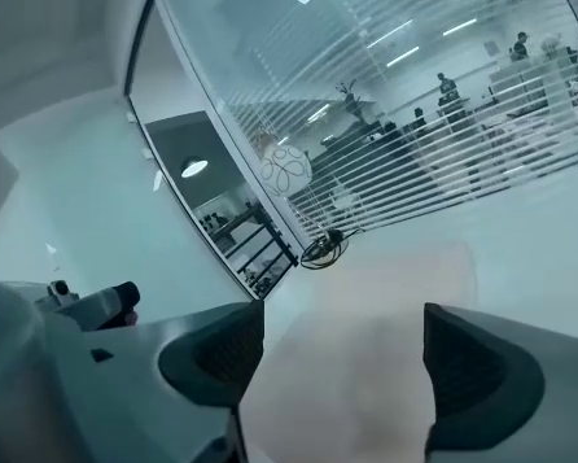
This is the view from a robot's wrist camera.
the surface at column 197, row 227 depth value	1.427 metres.
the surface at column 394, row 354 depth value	0.212 metres.
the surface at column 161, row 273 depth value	1.241 metres.
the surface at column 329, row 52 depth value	0.357 metres.
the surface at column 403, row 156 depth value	0.394 metres.
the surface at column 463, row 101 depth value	0.246 metres.
